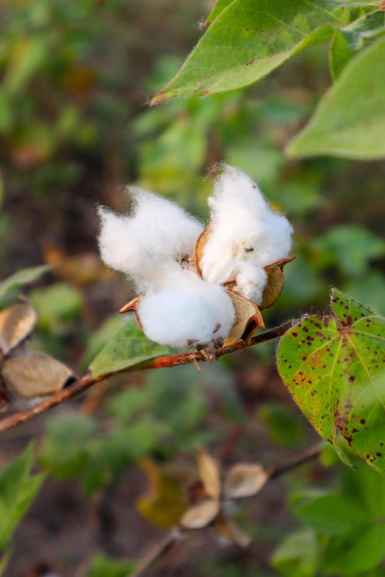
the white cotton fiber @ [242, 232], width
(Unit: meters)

0.029 meters.

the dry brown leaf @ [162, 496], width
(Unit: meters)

0.029 meters.

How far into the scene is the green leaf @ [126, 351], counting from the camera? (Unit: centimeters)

34.6 centimeters.

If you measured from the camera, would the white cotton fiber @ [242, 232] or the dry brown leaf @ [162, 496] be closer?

The white cotton fiber.

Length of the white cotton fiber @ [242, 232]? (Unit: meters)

0.043 meters.

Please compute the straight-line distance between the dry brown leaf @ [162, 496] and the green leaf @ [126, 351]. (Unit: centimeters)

23.2 centimeters.

